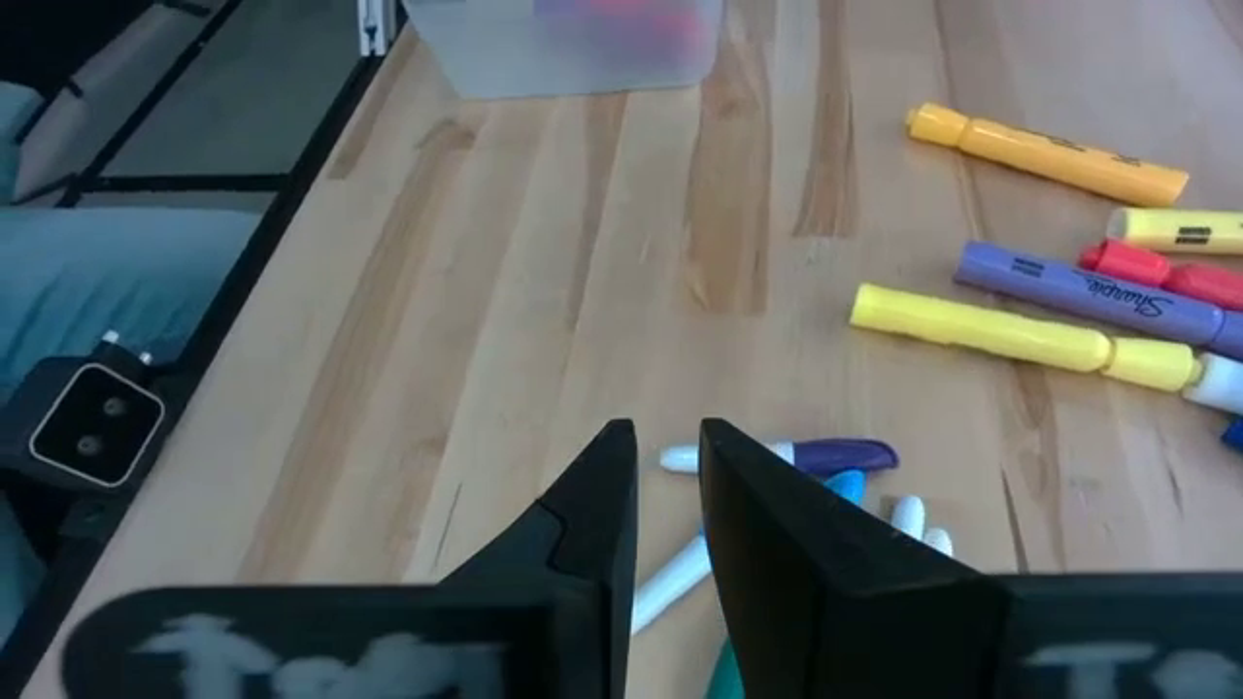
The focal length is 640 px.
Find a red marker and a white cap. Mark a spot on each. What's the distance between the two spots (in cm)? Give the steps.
Red marker: at (1207, 282), depth: about 24.8 cm
White cap: at (1214, 391), depth: about 22.6 cm
Gap in the image plane: about 4.5 cm
Depth gap = 24.8 - 22.6 = 2.2 cm
Total distance = sqrt(gap in the image plane^2 + depth gap^2) = sqrt(4.5^2 + 2.2^2) = 5.0 cm
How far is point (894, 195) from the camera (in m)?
0.314
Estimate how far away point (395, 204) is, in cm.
36.3
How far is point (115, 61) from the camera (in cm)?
219.2
